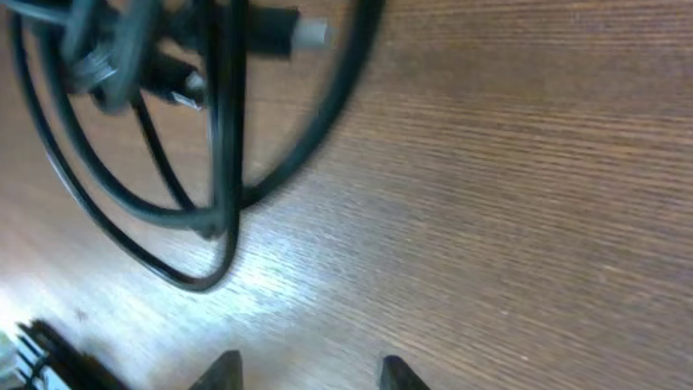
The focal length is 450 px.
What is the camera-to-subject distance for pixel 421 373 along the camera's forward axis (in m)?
0.21

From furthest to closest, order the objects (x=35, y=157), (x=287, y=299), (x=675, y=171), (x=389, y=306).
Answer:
1. (x=35, y=157)
2. (x=287, y=299)
3. (x=389, y=306)
4. (x=675, y=171)

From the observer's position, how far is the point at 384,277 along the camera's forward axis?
0.22m

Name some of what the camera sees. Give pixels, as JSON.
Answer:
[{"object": "plug", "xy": [289, 28]}]

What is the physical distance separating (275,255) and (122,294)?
189 millimetres

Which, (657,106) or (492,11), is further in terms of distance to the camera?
(492,11)

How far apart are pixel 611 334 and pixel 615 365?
0.035ft

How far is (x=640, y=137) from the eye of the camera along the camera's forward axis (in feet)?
0.52

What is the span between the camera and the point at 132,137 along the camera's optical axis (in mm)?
349

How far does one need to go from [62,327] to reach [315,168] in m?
0.38

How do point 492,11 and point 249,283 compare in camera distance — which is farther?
point 249,283

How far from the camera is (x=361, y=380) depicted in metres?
0.23

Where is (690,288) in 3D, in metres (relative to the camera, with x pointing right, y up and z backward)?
(0.109, -0.030, -0.150)

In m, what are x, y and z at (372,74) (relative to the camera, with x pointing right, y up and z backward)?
(0.012, 0.057, -0.218)

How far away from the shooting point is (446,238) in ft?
0.65

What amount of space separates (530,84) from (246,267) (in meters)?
0.18

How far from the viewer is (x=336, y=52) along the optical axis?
230 mm

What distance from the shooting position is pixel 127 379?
0.36m
